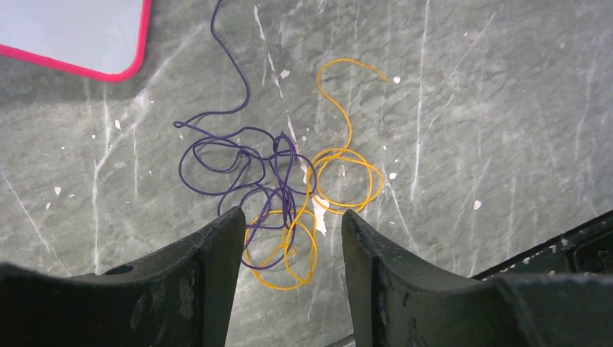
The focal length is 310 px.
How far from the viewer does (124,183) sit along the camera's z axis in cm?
25.0

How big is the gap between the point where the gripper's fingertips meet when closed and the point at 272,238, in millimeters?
139

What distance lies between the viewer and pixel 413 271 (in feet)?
0.247

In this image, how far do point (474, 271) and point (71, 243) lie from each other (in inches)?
15.01

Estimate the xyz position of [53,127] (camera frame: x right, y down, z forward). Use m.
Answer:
(-0.194, -0.037, 0.237)

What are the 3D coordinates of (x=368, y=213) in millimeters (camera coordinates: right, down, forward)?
(61, 37, 303)

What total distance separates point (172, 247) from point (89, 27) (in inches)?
7.83

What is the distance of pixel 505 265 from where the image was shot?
0.349 m

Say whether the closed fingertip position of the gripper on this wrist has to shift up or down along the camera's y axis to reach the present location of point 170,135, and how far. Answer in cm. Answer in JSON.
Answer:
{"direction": "up", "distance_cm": 5.1}

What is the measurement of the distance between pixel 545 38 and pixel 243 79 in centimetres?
34.7

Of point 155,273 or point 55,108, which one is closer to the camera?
point 155,273

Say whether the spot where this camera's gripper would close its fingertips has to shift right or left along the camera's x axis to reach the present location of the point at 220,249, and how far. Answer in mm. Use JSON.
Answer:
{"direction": "left", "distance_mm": 23}

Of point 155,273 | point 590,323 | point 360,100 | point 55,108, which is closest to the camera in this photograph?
point 590,323

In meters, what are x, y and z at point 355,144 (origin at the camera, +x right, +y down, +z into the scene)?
(0.047, -0.029, 0.298)

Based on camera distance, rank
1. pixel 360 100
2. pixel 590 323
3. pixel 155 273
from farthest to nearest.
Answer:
pixel 360 100 > pixel 155 273 > pixel 590 323

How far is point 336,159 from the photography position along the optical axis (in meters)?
0.294

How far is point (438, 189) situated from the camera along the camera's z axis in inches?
12.68

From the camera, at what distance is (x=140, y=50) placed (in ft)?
0.773

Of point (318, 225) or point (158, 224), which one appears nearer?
point (158, 224)

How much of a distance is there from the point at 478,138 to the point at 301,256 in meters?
0.227

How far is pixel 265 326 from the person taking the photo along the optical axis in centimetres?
28.1

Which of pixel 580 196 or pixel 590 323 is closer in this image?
pixel 590 323

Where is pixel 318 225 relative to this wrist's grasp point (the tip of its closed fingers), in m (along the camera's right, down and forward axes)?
(0.018, 0.029, 0.142)

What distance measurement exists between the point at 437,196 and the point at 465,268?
87 mm

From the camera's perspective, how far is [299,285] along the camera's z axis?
28.7 centimetres

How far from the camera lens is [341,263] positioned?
29.7 cm
